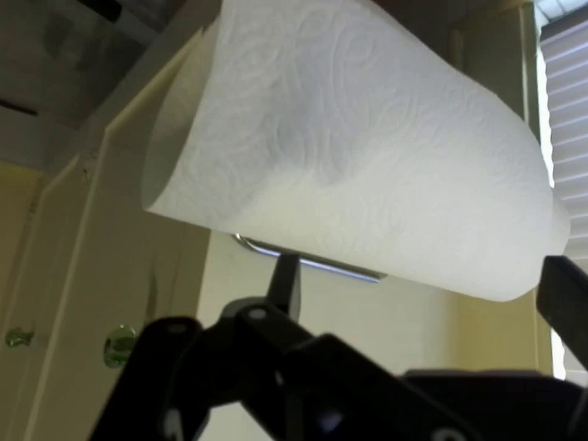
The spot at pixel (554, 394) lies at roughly 3.4 in from the camera.
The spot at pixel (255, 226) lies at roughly 8.9 in from the camera.
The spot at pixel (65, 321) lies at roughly 23.5 in from the camera.
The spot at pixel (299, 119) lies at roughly 8.2 in from the camera.
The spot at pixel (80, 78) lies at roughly 33.6 in from the camera.
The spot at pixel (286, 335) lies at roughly 4.2 in from the camera.
